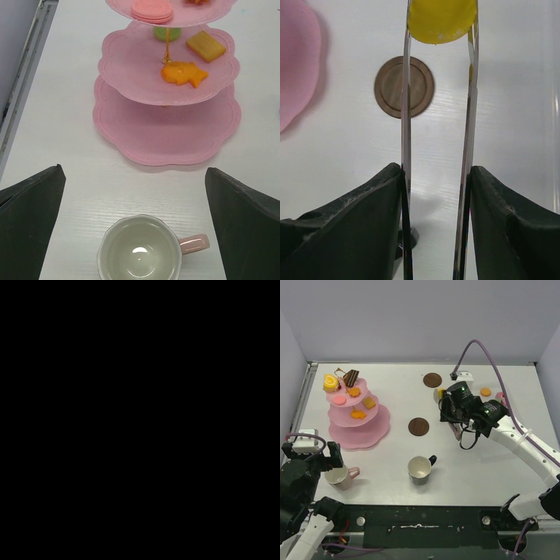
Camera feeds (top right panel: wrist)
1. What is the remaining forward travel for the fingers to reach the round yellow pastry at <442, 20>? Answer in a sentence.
Along the tool axis, the round yellow pastry at <442, 20> sits beyond the tool tip by 63mm.
